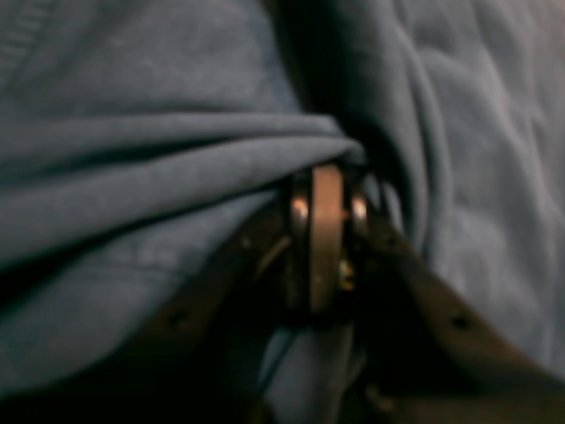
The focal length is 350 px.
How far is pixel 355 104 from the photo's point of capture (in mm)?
112

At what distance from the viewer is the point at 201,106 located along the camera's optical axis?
0.11m

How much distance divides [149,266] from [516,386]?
87mm

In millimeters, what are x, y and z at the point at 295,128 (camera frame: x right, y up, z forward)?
(4, 27, 112)

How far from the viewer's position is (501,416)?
0.04m

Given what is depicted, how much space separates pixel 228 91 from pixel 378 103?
0.158ft

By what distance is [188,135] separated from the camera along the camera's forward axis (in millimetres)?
107

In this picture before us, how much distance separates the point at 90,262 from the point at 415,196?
0.321 ft

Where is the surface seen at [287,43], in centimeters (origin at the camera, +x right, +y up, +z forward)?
(0.2, 5.9, 12.3)

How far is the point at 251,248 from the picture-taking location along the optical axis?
0.276ft

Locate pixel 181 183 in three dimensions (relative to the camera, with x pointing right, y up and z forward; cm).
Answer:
(-2.8, 0.8, 10.1)

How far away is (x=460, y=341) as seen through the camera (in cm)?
5.5

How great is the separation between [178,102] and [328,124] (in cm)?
4.7

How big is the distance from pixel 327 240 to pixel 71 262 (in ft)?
0.23

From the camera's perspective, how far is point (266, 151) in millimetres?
105

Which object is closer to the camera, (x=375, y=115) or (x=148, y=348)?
(x=148, y=348)

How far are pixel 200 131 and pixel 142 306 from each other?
0.05 m

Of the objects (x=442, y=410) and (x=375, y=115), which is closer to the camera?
(x=442, y=410)

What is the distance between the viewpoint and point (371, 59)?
0.358ft

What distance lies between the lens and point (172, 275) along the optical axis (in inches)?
3.90
